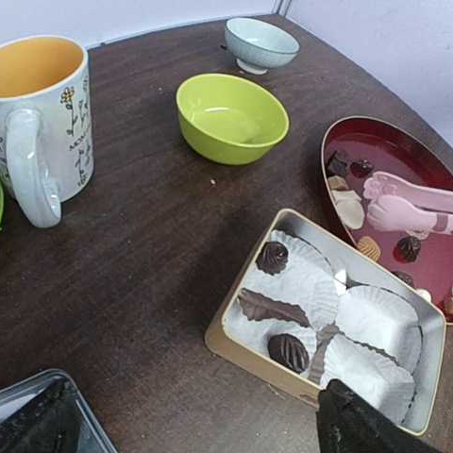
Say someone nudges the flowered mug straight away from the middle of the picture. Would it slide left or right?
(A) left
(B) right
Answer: A
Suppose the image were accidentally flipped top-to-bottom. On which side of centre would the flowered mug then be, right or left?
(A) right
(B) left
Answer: B
